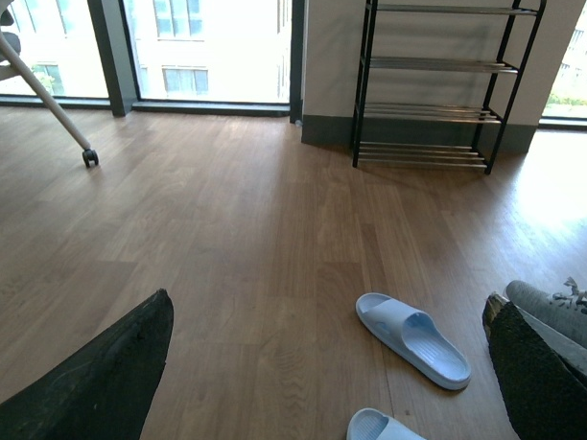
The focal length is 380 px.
**Camera distance of the point at x=4, y=225? Use millimeters. Tell me briefly.**
Roughly 1006 mm from the viewpoint.

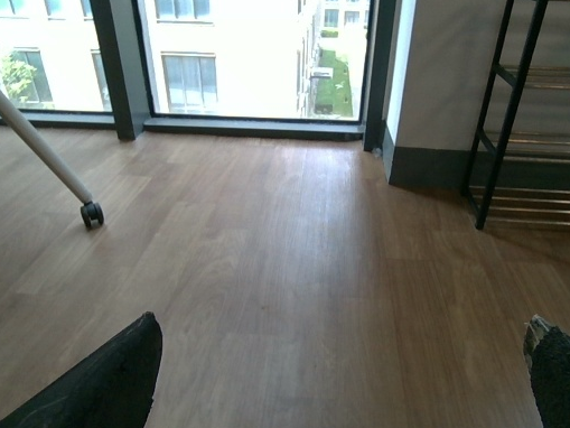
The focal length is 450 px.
**Camera distance of the point at x=115, y=373? Use millimeters. Tell me briefly.**
Roughly 79 mm from the viewpoint.

